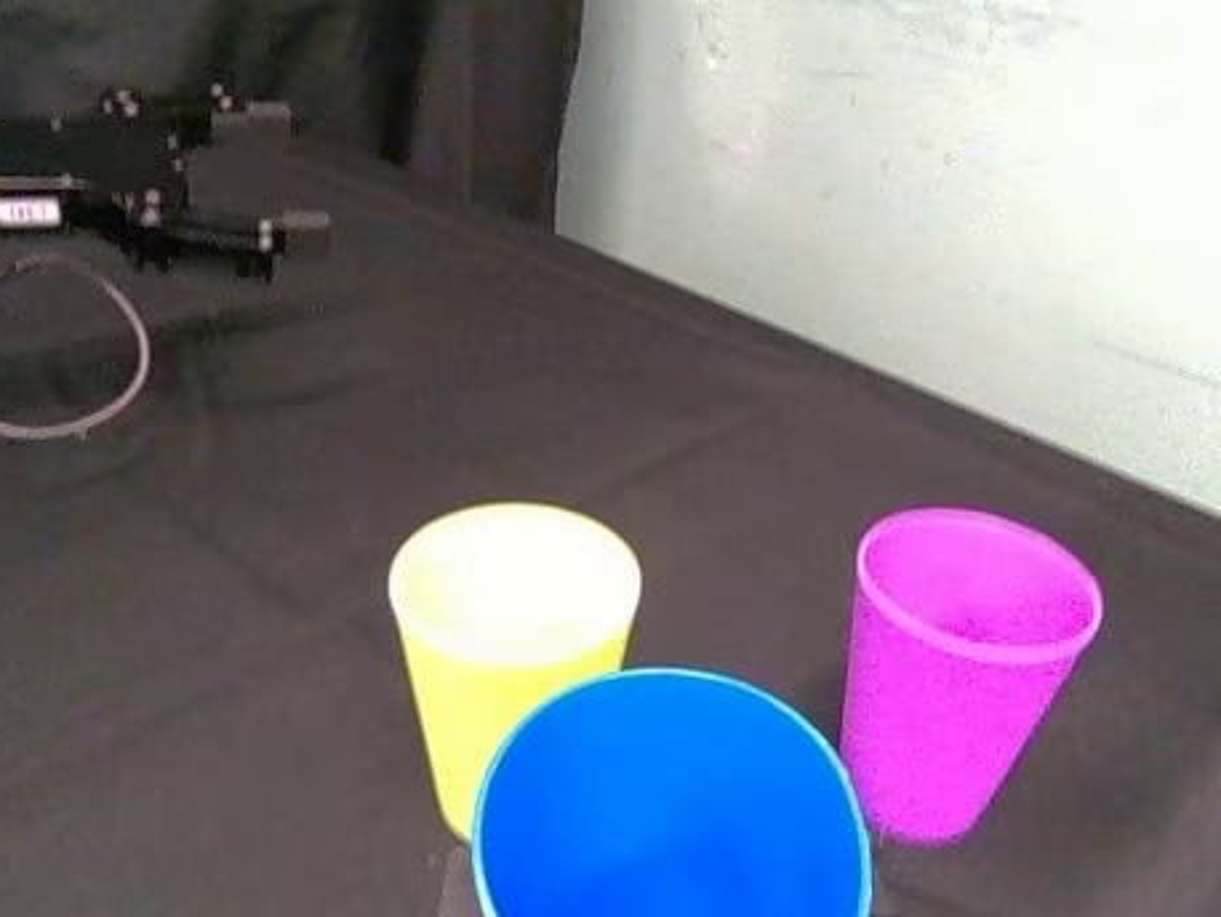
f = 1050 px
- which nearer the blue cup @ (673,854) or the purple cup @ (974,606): The blue cup
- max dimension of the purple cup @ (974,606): 9 cm
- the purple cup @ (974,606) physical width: 5 cm
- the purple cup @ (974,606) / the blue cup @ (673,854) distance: 16 cm
